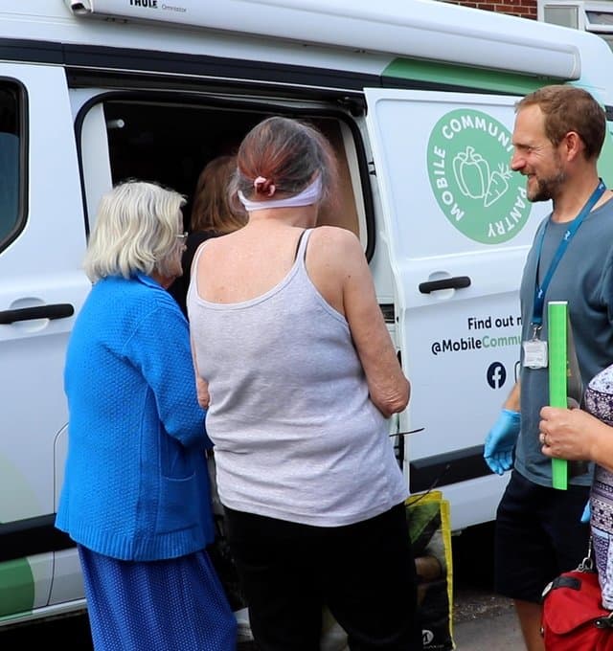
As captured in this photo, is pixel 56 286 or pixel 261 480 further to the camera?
pixel 56 286

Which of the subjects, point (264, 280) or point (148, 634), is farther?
point (148, 634)

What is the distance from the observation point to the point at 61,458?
2.99 meters

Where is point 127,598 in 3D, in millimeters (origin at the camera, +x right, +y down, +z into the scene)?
(-454, 696, 2674)

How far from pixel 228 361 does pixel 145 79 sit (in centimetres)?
135

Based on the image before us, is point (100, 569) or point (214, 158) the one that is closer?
point (100, 569)

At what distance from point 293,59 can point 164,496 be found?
160cm

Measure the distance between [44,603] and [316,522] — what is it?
1224 mm

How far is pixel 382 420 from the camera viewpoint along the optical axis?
228 cm

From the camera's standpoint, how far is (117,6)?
3.01m

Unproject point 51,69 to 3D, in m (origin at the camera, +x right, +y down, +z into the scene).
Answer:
(-0.73, -0.73, 2.99)

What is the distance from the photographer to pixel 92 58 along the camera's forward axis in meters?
3.05

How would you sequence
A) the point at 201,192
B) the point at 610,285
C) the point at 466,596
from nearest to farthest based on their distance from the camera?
the point at 610,285 < the point at 201,192 < the point at 466,596

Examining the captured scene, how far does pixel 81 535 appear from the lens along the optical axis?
264cm

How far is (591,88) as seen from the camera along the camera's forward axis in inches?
178

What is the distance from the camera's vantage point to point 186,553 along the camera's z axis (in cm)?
267

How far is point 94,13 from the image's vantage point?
3.00m

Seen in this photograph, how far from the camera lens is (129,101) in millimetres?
3338

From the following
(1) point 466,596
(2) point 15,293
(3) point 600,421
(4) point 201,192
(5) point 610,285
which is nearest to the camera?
(3) point 600,421

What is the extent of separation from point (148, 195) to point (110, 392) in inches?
20.3

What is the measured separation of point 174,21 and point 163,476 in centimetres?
138

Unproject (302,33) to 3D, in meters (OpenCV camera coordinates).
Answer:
(-0.01, -0.95, 3.41)

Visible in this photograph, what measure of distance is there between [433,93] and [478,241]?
568 mm
